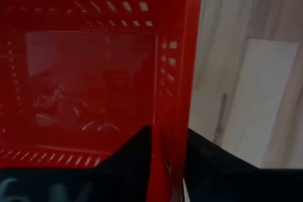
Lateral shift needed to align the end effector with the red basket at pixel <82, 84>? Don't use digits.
Left: seven centimetres
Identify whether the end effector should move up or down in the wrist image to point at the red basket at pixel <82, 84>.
Up
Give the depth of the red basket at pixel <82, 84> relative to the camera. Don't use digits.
Seventeen centimetres
